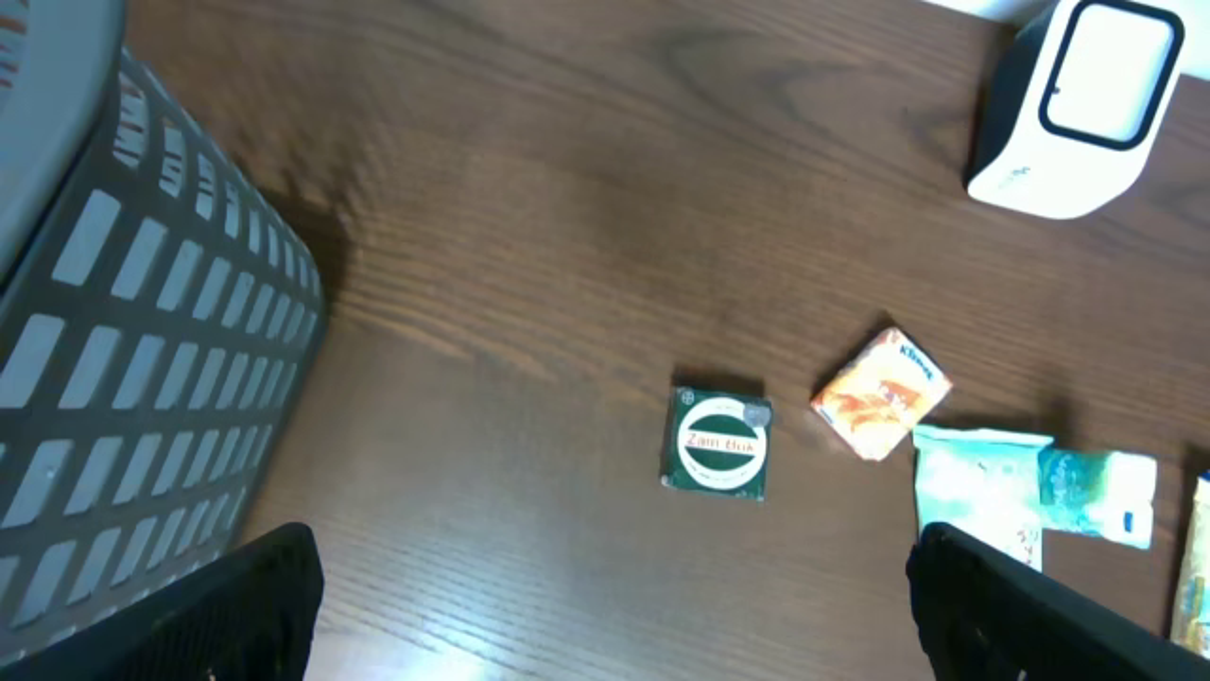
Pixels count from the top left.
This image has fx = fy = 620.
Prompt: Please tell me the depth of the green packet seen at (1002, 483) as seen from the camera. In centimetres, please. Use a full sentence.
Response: The camera depth at the green packet seen at (1002, 483) is 38.4 cm.

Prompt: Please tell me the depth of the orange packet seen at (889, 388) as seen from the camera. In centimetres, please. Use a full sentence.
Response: The camera depth at the orange packet seen at (889, 388) is 38.9 cm.

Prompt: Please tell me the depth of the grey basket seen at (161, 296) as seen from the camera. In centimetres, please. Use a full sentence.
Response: The camera depth at the grey basket seen at (161, 296) is 21.2 cm.

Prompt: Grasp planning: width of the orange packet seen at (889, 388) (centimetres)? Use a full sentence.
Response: Measured across, the orange packet seen at (889, 388) comes to 5.4 cm.

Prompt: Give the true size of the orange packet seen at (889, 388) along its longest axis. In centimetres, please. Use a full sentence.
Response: Lengthwise, the orange packet seen at (889, 388) comes in at around 7.5 cm.

